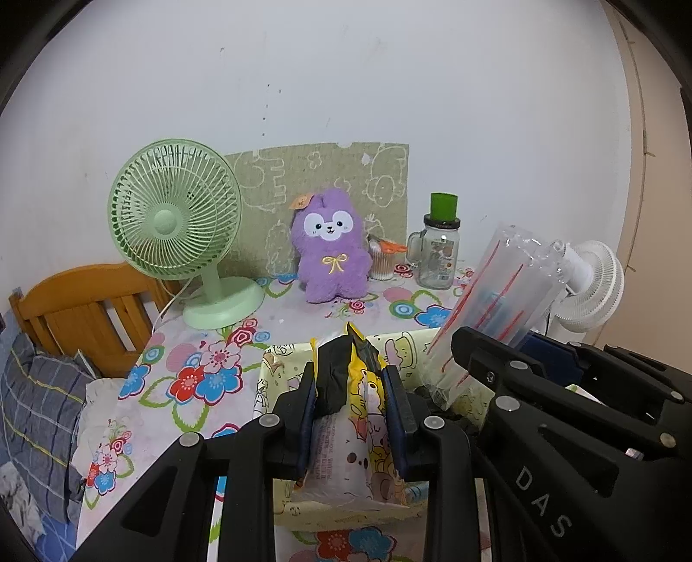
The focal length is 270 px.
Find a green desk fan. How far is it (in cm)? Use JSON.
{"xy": [174, 202], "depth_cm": 27.5}
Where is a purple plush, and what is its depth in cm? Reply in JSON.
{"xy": [335, 264], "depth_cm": 46.4}
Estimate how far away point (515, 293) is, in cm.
9.2
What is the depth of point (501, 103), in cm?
43.6
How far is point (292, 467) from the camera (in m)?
0.061
